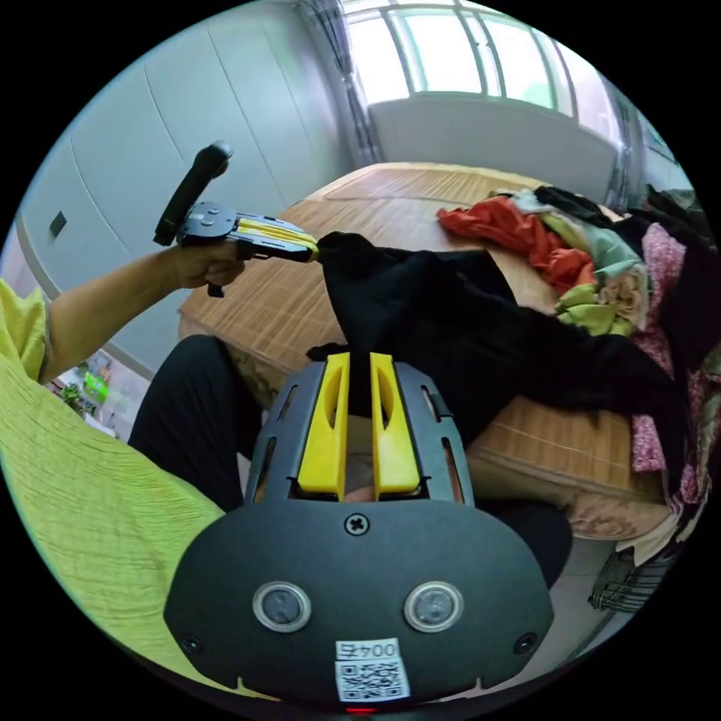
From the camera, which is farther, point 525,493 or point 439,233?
point 439,233

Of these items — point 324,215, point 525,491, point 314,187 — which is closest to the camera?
point 525,491

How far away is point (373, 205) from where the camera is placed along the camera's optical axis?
2.792 feet

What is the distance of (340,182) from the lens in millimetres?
1260

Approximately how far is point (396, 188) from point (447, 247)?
768 mm

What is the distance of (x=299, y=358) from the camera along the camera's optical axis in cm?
46.5

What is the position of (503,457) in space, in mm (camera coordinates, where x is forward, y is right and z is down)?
(276, 227, 144)

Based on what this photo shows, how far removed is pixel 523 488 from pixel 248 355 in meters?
0.68

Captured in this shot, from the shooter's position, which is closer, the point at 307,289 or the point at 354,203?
the point at 307,289

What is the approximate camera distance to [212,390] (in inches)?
19.08

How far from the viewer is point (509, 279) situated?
464 millimetres

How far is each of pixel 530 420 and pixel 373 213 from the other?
3.154 ft

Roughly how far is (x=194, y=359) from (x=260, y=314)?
9.31 inches

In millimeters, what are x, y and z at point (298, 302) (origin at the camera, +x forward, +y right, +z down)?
(573, -186, -190)

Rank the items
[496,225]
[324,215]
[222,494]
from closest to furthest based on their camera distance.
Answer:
1. [222,494]
2. [496,225]
3. [324,215]

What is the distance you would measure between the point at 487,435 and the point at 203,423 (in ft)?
2.04

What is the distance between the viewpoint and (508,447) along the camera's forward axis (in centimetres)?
28.0

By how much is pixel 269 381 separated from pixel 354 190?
51.22 inches

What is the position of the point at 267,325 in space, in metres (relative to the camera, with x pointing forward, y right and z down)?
(0.554, -0.270, -0.121)

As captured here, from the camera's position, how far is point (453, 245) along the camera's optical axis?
576mm

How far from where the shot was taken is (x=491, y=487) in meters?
0.30

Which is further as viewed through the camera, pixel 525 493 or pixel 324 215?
pixel 324 215

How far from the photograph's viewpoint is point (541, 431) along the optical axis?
0.901 ft
